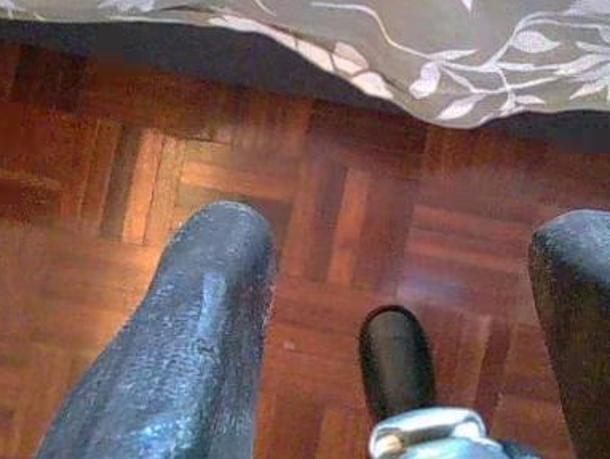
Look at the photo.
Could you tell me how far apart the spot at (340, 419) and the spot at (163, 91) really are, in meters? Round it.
0.41 meters.
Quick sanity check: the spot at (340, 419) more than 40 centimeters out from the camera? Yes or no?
Yes.
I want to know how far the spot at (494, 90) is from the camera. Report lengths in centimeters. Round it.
40 centimeters.
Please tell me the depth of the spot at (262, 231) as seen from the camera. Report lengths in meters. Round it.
0.10 meters.
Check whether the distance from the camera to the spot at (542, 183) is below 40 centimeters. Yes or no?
No.
